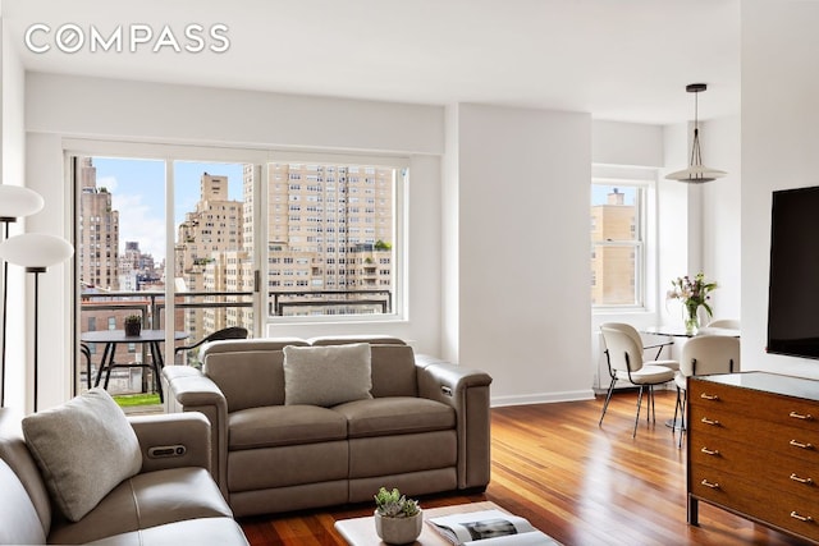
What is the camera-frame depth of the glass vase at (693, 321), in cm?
597.7
